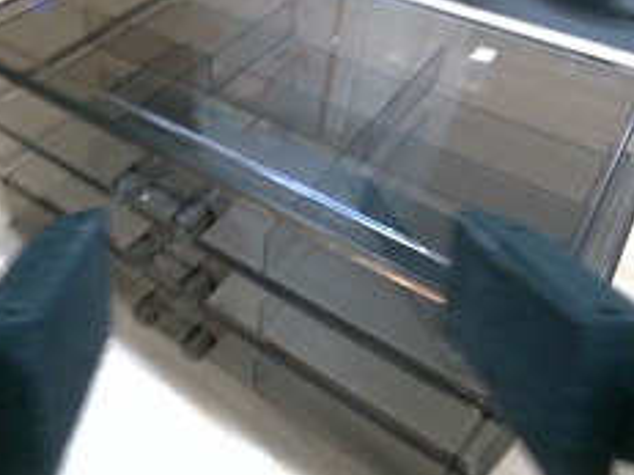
> How much more remote from the camera is pixel (x=209, y=245) than pixel (x=67, y=322)?
A) 7.0 cm B) 11.5 cm
B
> Say the depth of pixel (x=564, y=155).
A) 25.0 cm B) 81.3 cm C) 54.9 cm D) 37.1 cm
A
> Estimate, in the real 3D scene, the distance from pixel (x=149, y=350) to pixel (x=102, y=1).
A) 15.9 cm B) 27.0 cm C) 45.8 cm
A
> Less than 15 cm from the camera: is that where pixel (x=113, y=78) is?
A) No B) Yes
A
> Need the farther of pixel (x=102, y=1) and pixel (x=34, y=374) from the camera.
A) pixel (x=102, y=1) B) pixel (x=34, y=374)
A
> Looking at this photo, what's the depth of pixel (x=149, y=350)?
A) 49.0 cm B) 24.2 cm
B
> How far apart, point to point, are pixel (x=564, y=155) and pixel (x=34, y=374)?
A) 23.2 cm B) 49.4 cm
A
